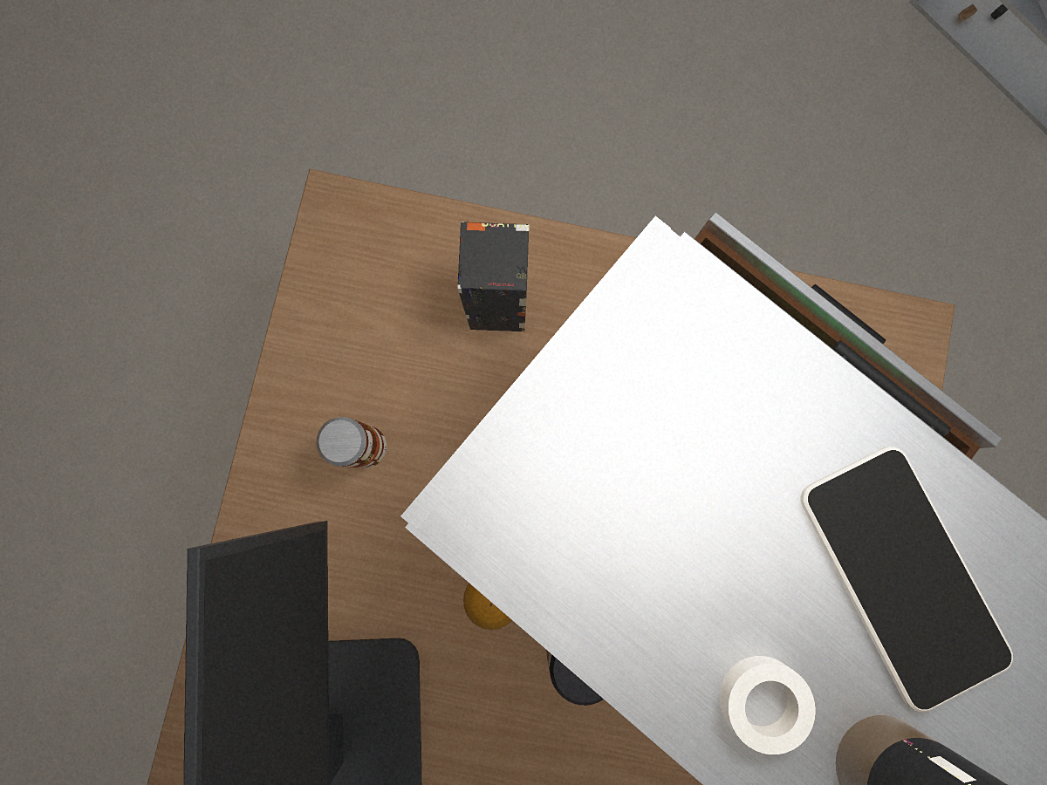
Q: Let me know the depth of the phone at (906, 579).
A) 449mm
B) 315mm
A: A
Q: How far from the camera would you say the can at (351, 443) is?
A) 770mm
B) 1583mm
A: A
Q: Pixel (835, 290) farther than the box at (494, 275) by?
A) 209mm
B) 100mm
C) 23mm
D) 48mm
A: A
Q: What's the z-distance of pixel (589, 3) from the camera?
A) 941mm
B) 2874mm
C) 1981mm
D) 1365mm
A: C
Q: distance from camera to pixel (88, 675)?
A) 3154mm
B) 1757mm
A: B
